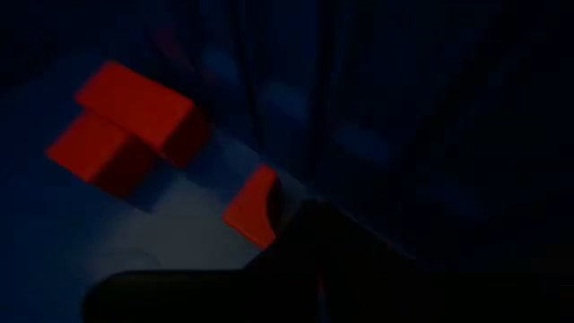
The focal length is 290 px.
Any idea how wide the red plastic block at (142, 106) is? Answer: About 2.8 centimetres.
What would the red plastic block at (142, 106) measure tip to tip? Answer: About 6.6 centimetres.
